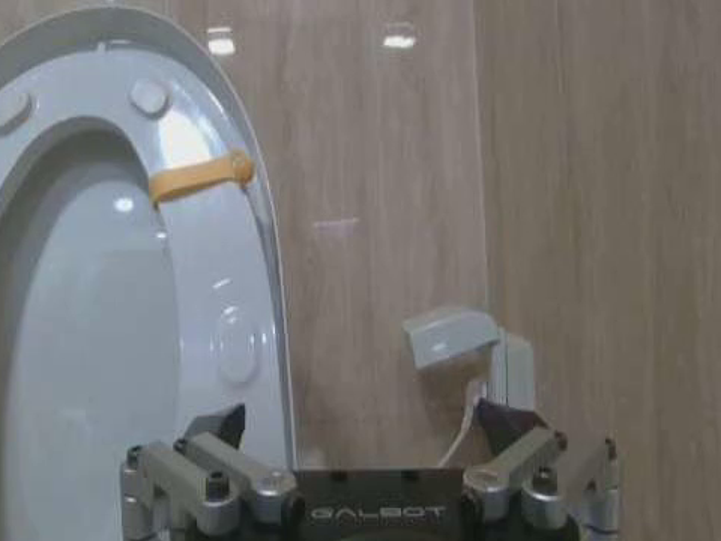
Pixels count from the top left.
Input: Distance from camera to the surface at (604, 2): does it exceed 360 millimeters? Reply YES or NO.
Output: YES
Input: Distance of the surface at (290, 137) from the lens?
Output: 751 millimeters
Input: Give me the direct distance from the surface at (329, 365) to the surface at (604, 2).
Output: 491 millimeters
Input: Quick one: depth of the surface at (329, 365)?
Output: 736 millimeters
Input: What is the distance between the surface at (290, 137) and the surface at (227, 137), measured point to point?
Output: 306 millimeters
Input: Who is nearer to the camera, the surface at (699, 439) or the surface at (227, 137)?
Output: The surface at (699, 439)
Input: what's the real distance the surface at (699, 439) to the surface at (343, 245)
Output: 486 millimeters
